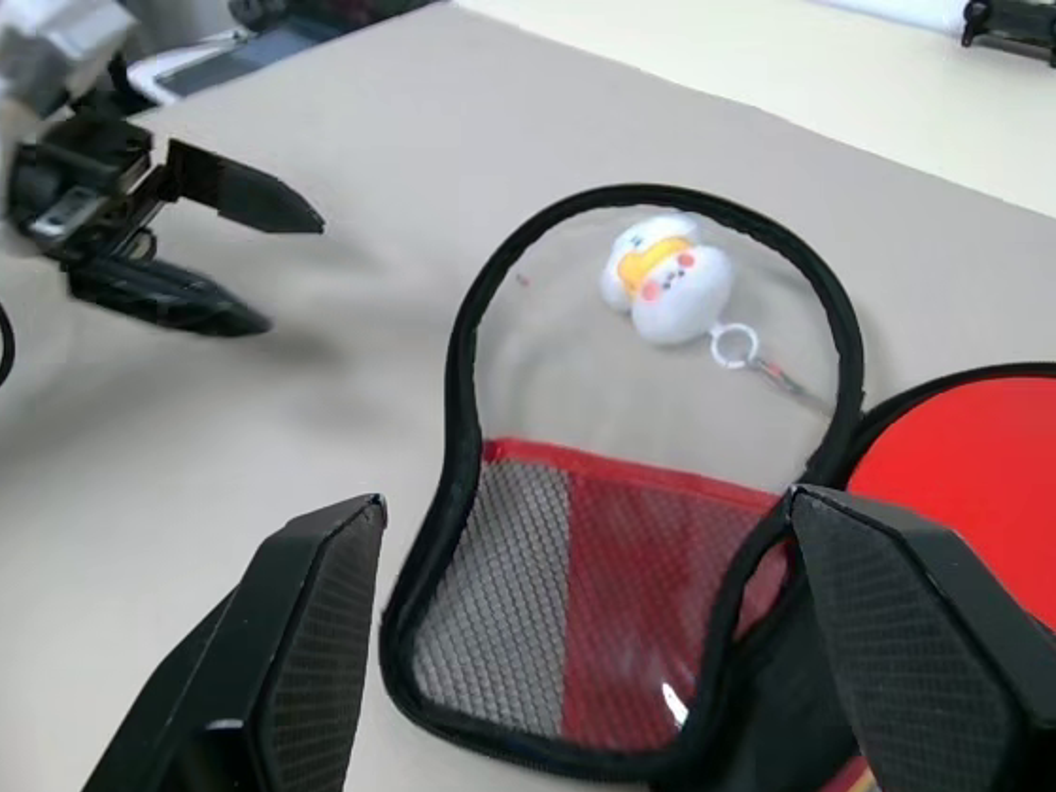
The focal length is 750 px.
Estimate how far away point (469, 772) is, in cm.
24.0
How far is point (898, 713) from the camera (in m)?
0.077
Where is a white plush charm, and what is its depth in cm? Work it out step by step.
Position in the image: (673, 282)
Opposite edges: (623, 234), (712, 323)
Span in pixels = √((712 − 623)² + (323 − 234)²) = 126 px
Actual span ≈ 6.0 cm
Depth = focal length × actual span ÷ span in pixels = 750 × 6.0 ÷ 126 = 35.7 cm
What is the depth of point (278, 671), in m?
0.065
